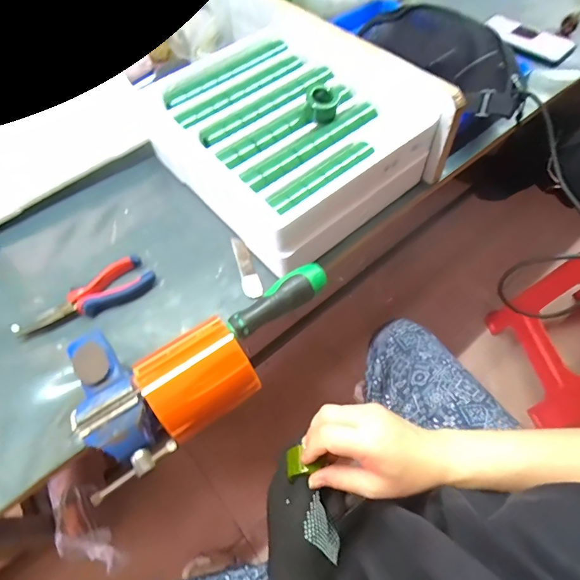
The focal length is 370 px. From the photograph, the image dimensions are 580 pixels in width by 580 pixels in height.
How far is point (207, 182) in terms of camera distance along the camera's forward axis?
47.0 cm

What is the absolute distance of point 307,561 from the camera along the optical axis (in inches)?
12.89

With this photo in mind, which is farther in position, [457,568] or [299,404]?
[299,404]

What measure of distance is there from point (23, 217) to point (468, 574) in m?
0.627

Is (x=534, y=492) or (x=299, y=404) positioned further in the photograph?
(x=299, y=404)

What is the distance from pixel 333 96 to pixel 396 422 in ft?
1.241

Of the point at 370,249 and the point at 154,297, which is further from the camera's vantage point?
the point at 370,249

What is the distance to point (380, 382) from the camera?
2.006 ft

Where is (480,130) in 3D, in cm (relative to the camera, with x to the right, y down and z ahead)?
(27.6, -23.1, 53.8)

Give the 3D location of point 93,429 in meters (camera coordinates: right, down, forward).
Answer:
(-0.155, 0.110, 0.295)

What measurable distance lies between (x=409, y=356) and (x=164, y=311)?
15.22 inches

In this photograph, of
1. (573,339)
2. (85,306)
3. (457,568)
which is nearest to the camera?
(457,568)

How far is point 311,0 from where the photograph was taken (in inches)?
26.35

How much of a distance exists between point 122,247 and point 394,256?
1.008 metres

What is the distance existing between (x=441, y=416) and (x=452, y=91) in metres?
0.409

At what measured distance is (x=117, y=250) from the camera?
1.622ft

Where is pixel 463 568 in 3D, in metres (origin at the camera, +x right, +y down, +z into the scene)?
(0.112, 0.180, 0.240)

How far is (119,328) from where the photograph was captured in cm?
42.8

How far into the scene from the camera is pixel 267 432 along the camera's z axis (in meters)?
1.139

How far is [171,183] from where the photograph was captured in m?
0.547

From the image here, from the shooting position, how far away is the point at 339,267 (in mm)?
1274

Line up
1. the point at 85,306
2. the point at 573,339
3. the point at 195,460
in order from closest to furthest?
the point at 85,306, the point at 573,339, the point at 195,460

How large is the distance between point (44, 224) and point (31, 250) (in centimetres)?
4.3
